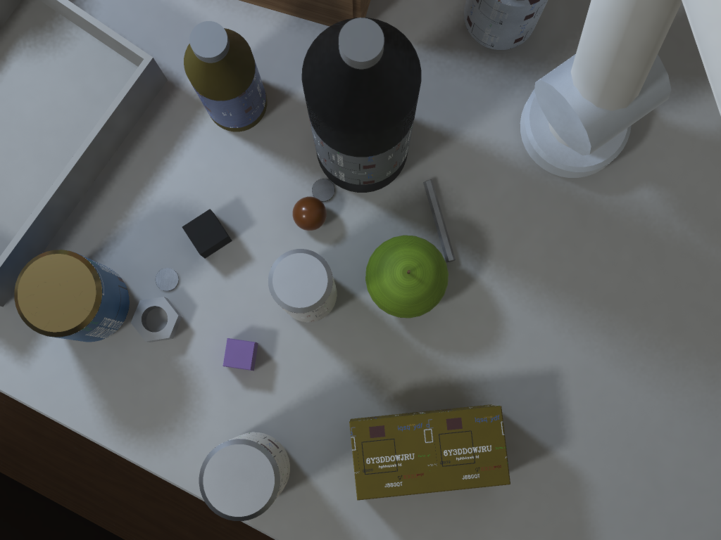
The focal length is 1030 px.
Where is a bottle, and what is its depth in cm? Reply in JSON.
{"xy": [361, 101], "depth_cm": 71.9}
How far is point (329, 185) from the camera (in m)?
0.977
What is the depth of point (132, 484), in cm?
162.3
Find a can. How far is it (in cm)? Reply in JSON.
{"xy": [303, 285], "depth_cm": 83.4}
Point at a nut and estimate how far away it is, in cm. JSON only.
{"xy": [143, 313], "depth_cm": 94.8}
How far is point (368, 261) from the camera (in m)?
0.930
